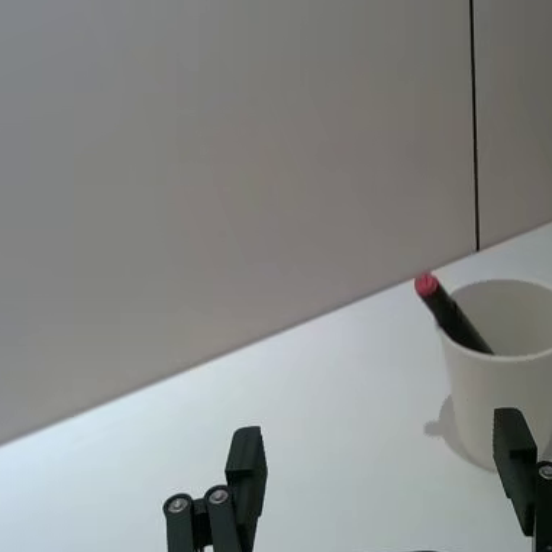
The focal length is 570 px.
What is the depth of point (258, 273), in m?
0.501
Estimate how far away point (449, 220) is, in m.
0.585
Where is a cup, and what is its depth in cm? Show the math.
Pixel: (528, 320)
Opposite edges: (476, 461), (521, 279)
Span in pixels = √((521 - 476)² + (461 - 279)²) = 187 px
Physical span ≈ 13.2 cm
Distance from the camera = focal length × physical span / span in pixels = 570 × 13.2 / 187 = 40.2 cm
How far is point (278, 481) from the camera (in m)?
0.419
